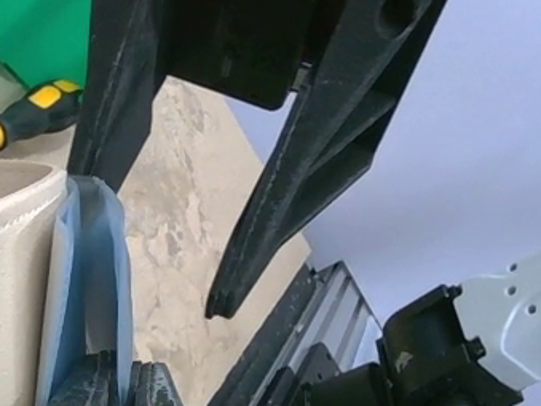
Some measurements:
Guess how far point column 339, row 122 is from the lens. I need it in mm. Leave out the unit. 168
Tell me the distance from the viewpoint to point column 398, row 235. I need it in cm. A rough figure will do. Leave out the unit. 78
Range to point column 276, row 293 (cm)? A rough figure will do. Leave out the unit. 62
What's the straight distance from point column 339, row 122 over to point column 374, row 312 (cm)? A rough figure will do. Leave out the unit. 67
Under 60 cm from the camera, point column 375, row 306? nope
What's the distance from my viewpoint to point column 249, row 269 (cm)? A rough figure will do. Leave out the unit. 17
